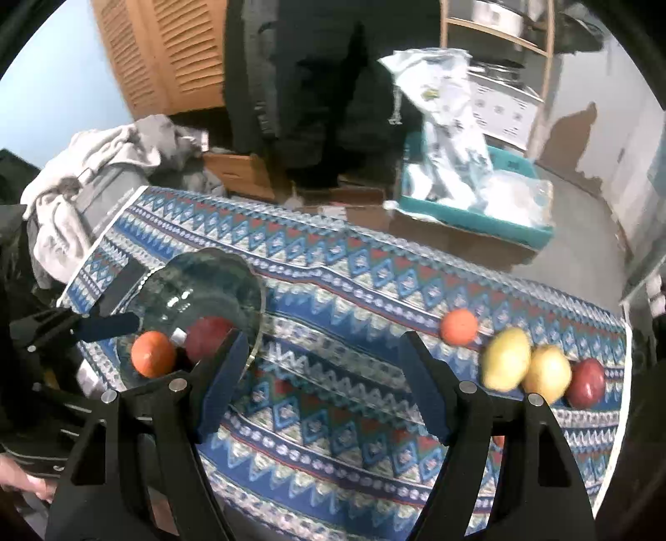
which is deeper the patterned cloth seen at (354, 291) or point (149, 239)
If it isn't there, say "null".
point (149, 239)
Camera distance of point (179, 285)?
roughly 14.8 inches
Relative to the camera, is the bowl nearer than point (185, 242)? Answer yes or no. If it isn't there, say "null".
yes
